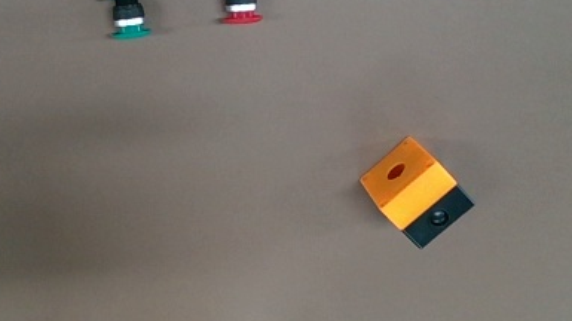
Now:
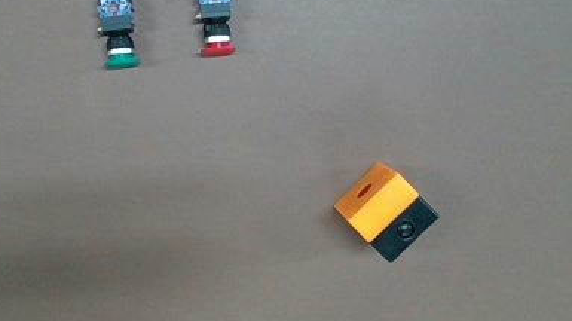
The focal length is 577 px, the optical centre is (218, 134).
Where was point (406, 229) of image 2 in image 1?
[439, 216]
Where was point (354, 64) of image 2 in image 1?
[392, 31]
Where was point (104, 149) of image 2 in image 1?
[113, 125]
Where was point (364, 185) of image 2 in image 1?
[395, 163]
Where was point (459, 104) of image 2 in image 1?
[502, 75]
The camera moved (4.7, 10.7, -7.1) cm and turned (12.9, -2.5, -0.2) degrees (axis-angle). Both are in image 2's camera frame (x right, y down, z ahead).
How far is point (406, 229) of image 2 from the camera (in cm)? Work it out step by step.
Same point in image 1: (439, 216)
Lens distortion: small
Without the rotation = (439, 216) rotated by (-12.9, 2.5, 0.2) degrees = (483, 359)
Shift in y = 359 - 229 = 130 px
Pixels from centre = 359 - 134 = 225 px
Depth = (focal length * move down - pixels from centre * move ahead) / shift = (577 * 10.7 - 225 * (-7.1)) / 130 = (6173.9 - (-1597.5)) / 130 = 7771.4 / 130 = 59.8 cm
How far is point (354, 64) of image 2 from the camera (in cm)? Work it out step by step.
Same point in image 1: (392, 31)
Lens distortion: small
Without the rotation = (392, 31) rotated by (-12.9, 2.5, 0.2) degrees = (417, 162)
Shift in y = 162 - 64 = 98 px
Pixels from centre = 162 - 134 = 28 px
Depth = (focal length * move down - pixels from centre * move ahead) / shift = (577 * 10.7 - 28 * (-7.1)) / 98 = (6173.9 - (-198.8)) / 98 = 6372.7 / 98 = 65.0 cm
